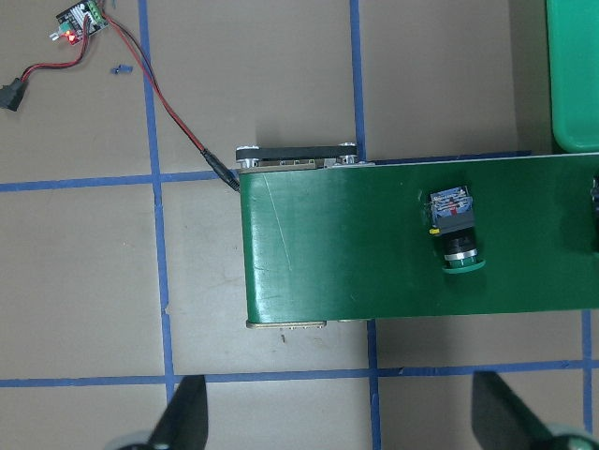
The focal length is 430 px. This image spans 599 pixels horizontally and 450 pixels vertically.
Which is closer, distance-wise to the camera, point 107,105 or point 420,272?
point 420,272

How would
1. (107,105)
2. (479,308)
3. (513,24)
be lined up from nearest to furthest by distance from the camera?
(479,308)
(513,24)
(107,105)

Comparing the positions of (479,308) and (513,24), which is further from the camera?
(513,24)

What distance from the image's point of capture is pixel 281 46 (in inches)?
19.33

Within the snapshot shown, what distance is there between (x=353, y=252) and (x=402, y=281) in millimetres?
56

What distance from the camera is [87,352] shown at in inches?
20.57

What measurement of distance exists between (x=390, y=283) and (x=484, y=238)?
0.325ft

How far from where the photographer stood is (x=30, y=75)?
509 mm

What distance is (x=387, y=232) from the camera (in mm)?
422

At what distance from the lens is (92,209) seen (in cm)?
51.3

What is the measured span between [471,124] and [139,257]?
1.342ft

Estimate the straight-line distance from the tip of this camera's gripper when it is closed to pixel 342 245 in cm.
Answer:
26.9

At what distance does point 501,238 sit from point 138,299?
40.5 centimetres

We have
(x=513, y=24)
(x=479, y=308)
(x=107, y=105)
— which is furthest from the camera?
(x=107, y=105)

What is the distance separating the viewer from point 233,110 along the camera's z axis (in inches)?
19.59

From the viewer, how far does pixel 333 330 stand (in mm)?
502

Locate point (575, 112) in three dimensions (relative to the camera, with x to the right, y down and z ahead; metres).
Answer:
(0.297, -0.124, 0.471)

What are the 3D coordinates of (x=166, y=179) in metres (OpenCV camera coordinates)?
(-0.158, -0.055, 0.506)

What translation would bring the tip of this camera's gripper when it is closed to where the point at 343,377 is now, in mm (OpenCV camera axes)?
(36, 117, 343)

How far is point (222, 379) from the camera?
514mm

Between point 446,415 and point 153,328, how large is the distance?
0.356m

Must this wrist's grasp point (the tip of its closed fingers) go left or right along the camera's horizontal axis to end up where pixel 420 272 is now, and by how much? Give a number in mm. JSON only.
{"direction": "right", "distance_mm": 103}

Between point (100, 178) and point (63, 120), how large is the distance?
8.1cm

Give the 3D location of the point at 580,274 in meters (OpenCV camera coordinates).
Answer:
(0.266, 0.045, 0.413)

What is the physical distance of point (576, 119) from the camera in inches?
18.56

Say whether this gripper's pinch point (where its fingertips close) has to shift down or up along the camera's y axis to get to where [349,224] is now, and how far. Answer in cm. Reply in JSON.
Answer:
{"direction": "up", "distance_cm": 6.0}
